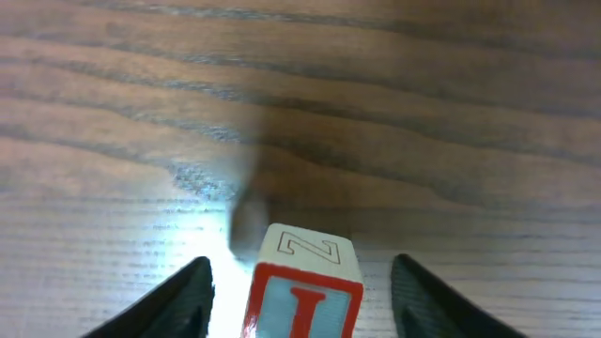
viewer distance to pixel (223, 303)	0.115 m
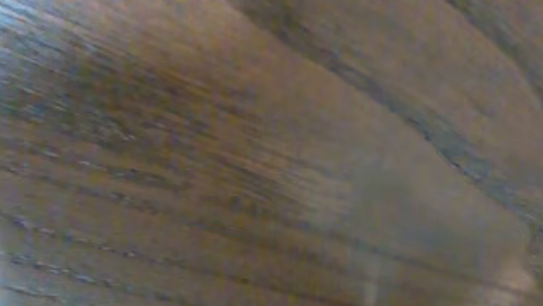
viewer distance to pixel (540, 16)	0.070 m
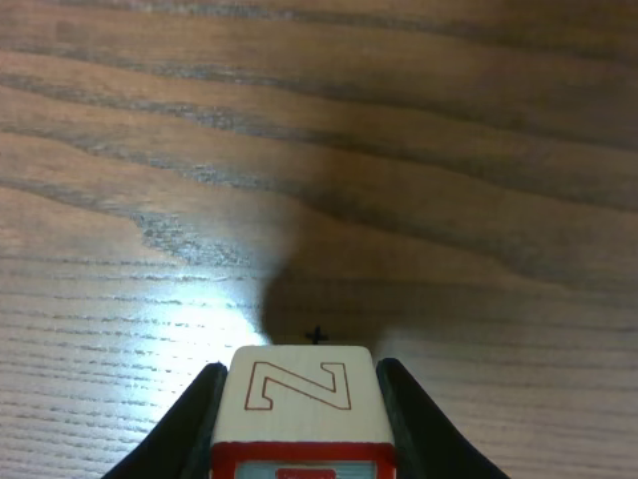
viewer distance to pixel (336, 113)	0.105 m
